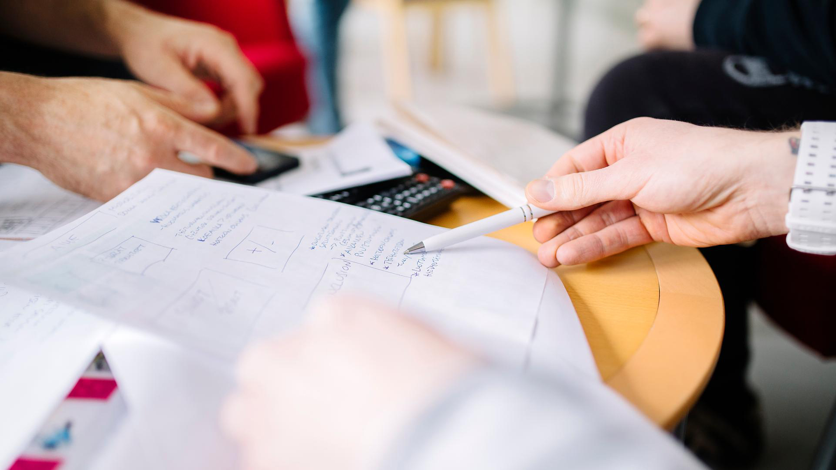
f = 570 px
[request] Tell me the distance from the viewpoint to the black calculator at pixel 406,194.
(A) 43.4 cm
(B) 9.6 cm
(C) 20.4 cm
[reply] (A)
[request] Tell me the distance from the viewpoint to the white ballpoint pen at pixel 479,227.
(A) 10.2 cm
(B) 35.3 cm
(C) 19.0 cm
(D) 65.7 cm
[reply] (B)
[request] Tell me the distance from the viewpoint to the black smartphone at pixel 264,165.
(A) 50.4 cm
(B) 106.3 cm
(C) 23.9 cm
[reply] (A)
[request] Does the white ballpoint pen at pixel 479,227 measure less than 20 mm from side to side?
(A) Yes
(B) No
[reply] (A)
